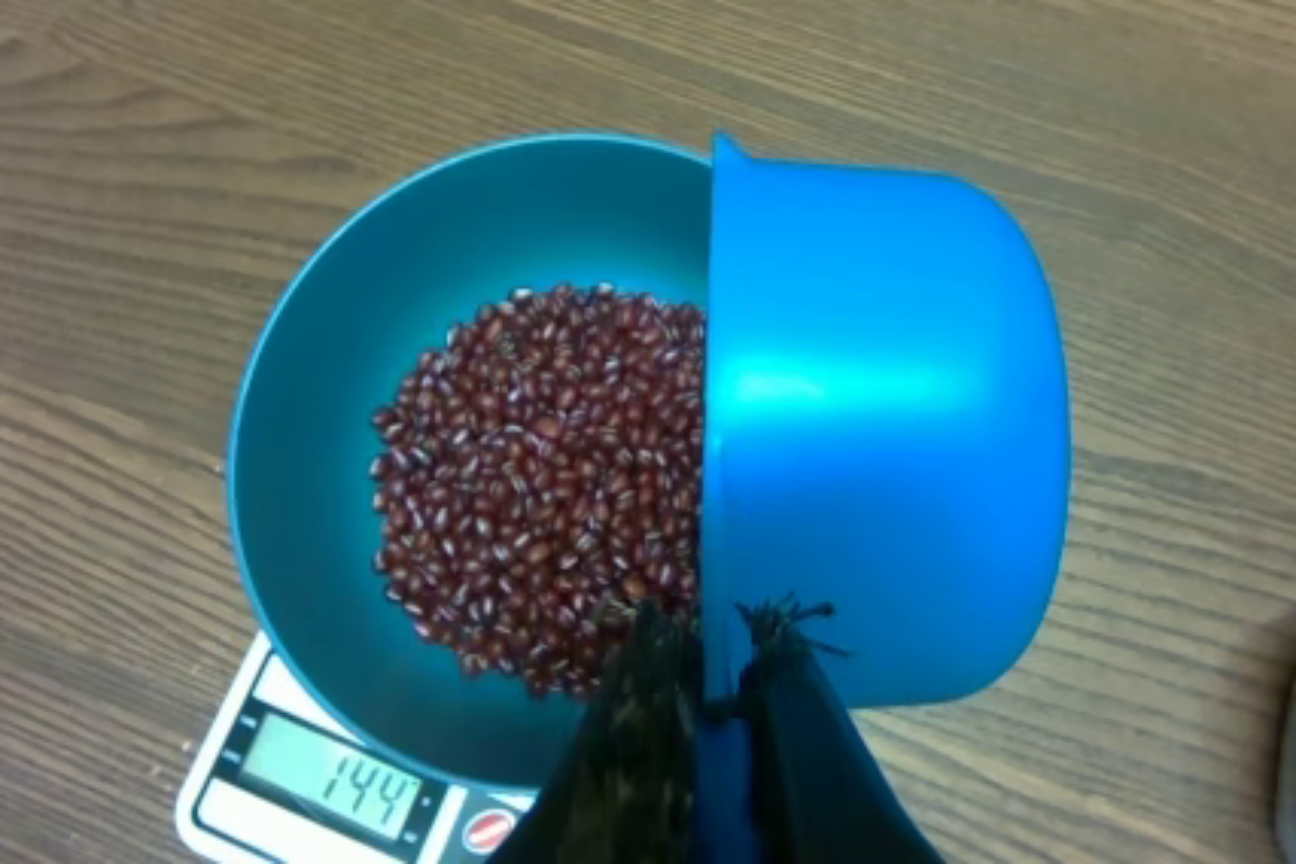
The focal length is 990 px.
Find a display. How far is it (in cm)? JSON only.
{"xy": [302, 759], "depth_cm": 29.3}
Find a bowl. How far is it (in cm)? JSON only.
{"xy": [564, 208], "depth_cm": 29.6}
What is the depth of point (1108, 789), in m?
0.320
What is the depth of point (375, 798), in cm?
29.1
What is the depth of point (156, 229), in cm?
36.5
